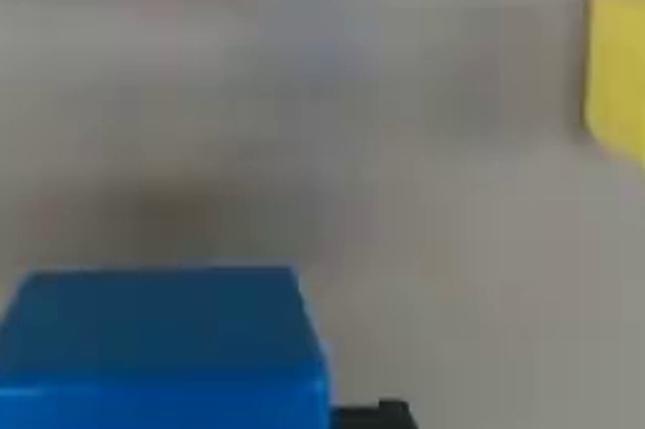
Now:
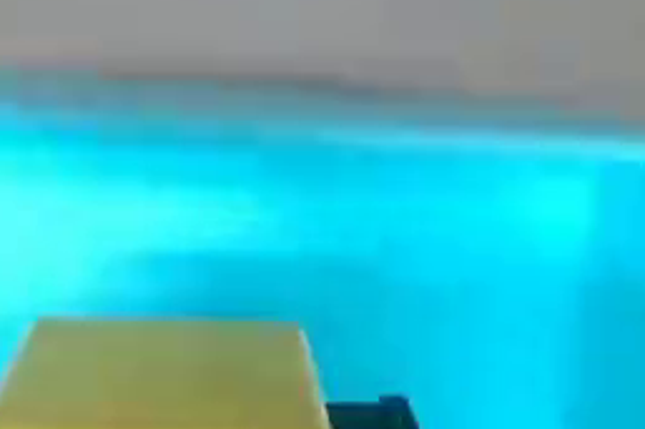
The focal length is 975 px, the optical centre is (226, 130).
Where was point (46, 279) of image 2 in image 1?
out of view
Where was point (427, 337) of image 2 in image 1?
out of view
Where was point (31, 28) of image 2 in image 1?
out of view
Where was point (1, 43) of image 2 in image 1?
out of view
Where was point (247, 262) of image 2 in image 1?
out of view
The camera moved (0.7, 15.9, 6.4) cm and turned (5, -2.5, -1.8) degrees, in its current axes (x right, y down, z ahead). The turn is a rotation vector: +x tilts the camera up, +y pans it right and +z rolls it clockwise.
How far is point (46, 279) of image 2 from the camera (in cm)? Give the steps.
In image 1: out of view, so can't triangulate
Depth ≈ 27.6 cm
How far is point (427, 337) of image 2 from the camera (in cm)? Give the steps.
In image 1: out of view, so can't triangulate
Depth ≈ 27.9 cm
